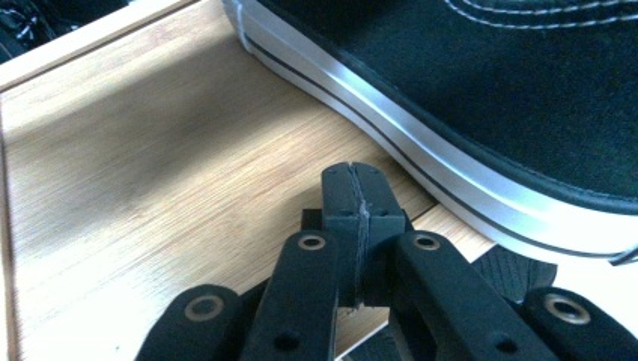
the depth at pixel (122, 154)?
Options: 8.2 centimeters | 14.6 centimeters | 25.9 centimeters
14.6 centimeters
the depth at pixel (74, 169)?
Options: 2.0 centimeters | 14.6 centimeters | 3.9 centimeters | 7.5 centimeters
14.6 centimeters
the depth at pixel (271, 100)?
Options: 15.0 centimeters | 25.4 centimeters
15.0 centimeters
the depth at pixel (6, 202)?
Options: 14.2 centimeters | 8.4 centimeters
14.2 centimeters
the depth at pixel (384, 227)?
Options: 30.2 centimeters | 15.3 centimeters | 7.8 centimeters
7.8 centimeters
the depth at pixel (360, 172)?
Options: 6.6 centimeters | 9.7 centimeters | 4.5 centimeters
9.7 centimeters
